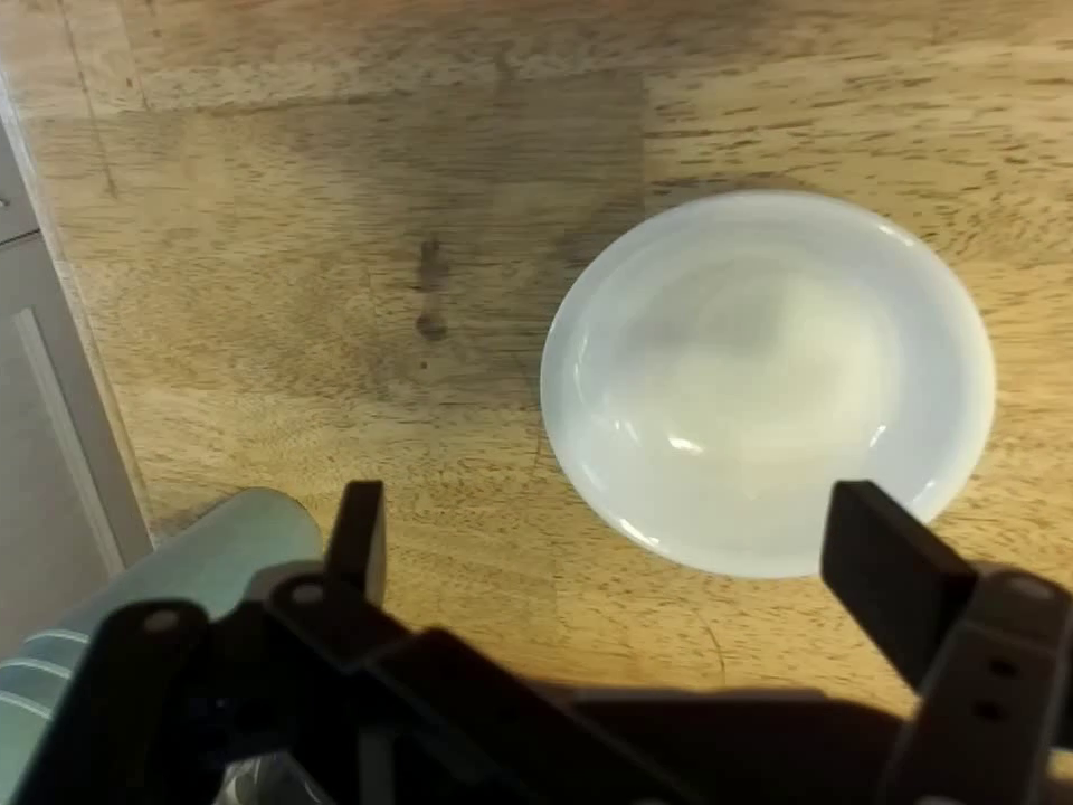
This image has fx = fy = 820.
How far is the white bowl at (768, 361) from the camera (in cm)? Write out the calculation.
Actual size ≈ 14.8 cm
Edge pixels: (565, 471), (964, 289)
Size in pixels = √((964 − 565)² + (471 − 289)²) = 439 px
Depth = focal length × actual size ÷ size in pixels = 820 × 14.8 ÷ 439 = 27.6 cm
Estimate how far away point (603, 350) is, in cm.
29.9
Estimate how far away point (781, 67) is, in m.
0.249
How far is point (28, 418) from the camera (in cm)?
145.1
